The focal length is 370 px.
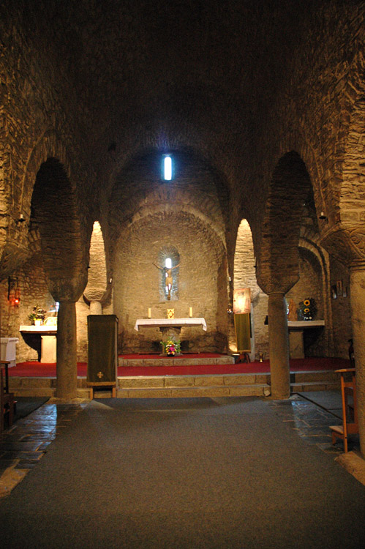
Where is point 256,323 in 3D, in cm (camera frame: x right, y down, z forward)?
(266, 175, 1345)

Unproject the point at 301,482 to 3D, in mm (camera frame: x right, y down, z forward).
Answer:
(1230, 2140, 3857)

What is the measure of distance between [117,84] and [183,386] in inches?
274

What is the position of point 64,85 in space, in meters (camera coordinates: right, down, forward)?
(-2.02, -3.22, 6.38)

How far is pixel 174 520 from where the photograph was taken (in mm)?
3160

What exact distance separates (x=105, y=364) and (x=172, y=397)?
1.61 m

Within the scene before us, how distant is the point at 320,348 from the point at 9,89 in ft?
40.5

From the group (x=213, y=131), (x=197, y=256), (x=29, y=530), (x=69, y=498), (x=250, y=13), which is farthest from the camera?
(x=197, y=256)

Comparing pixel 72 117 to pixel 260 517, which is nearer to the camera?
pixel 260 517

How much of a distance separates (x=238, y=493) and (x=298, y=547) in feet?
3.06

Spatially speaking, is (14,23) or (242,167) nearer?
(14,23)

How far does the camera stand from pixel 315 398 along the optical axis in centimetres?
749

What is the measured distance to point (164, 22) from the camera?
24.3ft

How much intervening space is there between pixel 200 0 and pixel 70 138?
11.3ft

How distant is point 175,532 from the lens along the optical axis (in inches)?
117

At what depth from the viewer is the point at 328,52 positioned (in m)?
4.45

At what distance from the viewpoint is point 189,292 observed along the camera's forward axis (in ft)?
51.1

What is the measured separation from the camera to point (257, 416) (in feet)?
21.2

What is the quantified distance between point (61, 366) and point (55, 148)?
4427 mm

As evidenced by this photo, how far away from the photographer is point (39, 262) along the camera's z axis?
13.6 meters

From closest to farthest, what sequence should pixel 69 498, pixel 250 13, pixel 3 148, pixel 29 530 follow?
pixel 29 530 < pixel 69 498 < pixel 3 148 < pixel 250 13

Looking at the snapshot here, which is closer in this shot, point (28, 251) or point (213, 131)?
point (28, 251)

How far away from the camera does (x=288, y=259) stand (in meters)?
8.05
